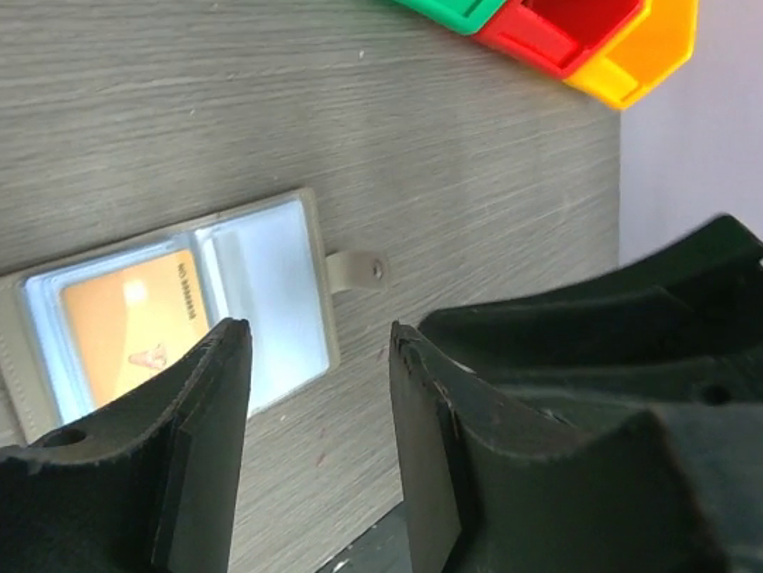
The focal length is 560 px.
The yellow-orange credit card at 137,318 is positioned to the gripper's left.
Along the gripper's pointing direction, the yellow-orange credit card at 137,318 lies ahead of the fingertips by 4.6 centimeters.
